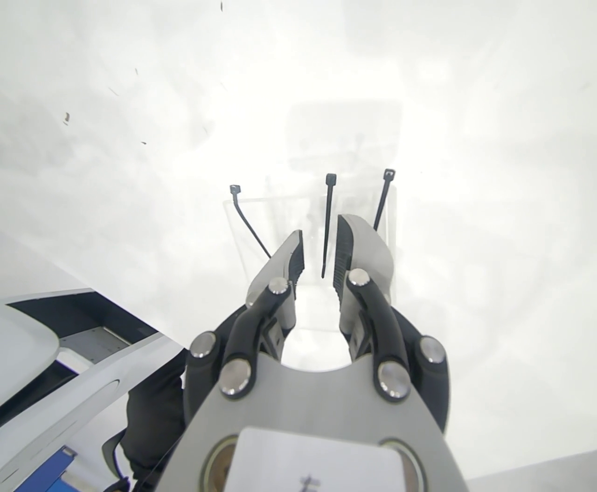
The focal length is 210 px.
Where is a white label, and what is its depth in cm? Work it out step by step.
Pixel: (270, 460)
Endpoints: (232, 459), (400, 459)
Size in pixels = 400 − 232 = 168 px
Real size ≈ 3.5 cm
Depth = focal length × real size ÷ size in pixels = 210 × 3.5 ÷ 168 = 4.4 cm
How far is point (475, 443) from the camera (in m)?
0.198
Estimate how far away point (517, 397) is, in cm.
16.8
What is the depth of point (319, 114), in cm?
12.6
